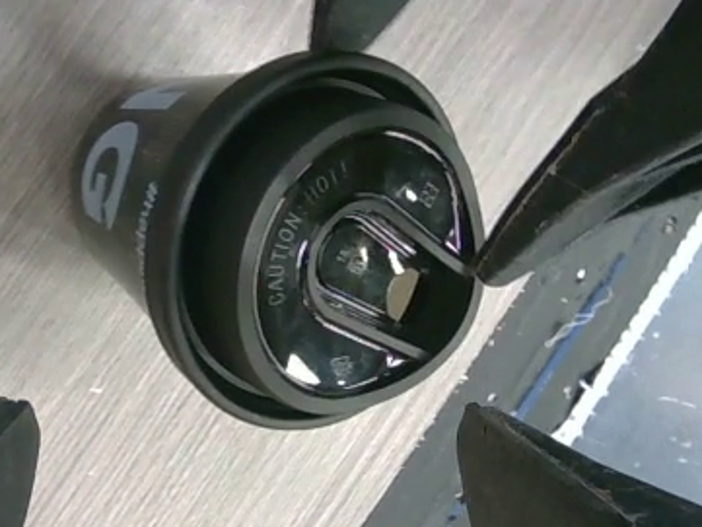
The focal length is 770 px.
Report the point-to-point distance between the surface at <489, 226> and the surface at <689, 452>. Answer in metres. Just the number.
0.339
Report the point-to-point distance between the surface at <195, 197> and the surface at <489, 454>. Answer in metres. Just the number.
0.074
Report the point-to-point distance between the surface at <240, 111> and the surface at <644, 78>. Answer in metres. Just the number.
0.075
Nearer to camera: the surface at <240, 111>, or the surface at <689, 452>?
surface at <240, 111>
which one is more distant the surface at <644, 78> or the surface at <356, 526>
surface at <356, 526>
